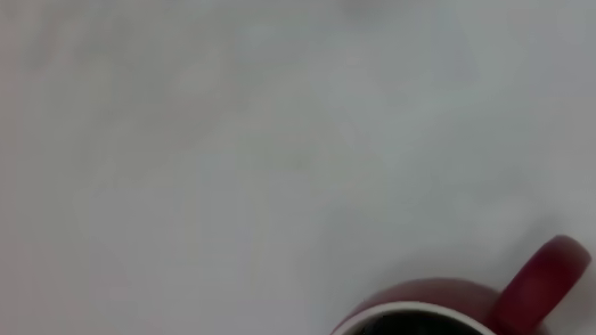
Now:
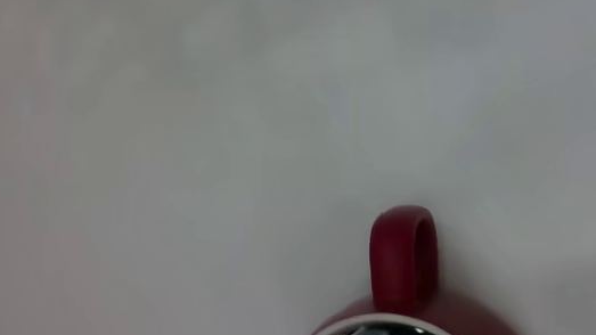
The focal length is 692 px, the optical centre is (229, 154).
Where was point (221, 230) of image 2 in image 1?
[231, 289]
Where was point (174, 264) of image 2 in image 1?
[187, 327]
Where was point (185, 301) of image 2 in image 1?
out of view
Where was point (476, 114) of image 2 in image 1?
[471, 159]
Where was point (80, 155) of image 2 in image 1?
[83, 223]
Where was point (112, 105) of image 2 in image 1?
[111, 171]
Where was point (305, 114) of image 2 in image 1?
[304, 168]
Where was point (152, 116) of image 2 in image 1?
[152, 180]
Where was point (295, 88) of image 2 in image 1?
[291, 143]
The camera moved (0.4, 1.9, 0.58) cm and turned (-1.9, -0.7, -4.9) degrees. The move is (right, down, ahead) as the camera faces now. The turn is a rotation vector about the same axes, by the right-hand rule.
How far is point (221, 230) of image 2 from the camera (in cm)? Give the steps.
Match in image 1: (231, 289)
Lens distortion: small
Without the rotation = (231, 289) rotated by (1.9, 0.7, 4.9) degrees = (229, 265)
Disparity in y = 265 - 230 = 35 px
Pixels from centre = 265 - 154 = 111 px
Depth = (focal length * move down - pixels from centre * move ahead) / disparity = (692 * 1.9 - 111 * 0.58) / 35 = (1314.8 - 64.38) / 35 = 1250.42 / 35 = 35.7 cm
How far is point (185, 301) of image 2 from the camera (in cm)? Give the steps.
Match in image 1: out of view, so can't triangulate
Depth ≈ 36.0 cm
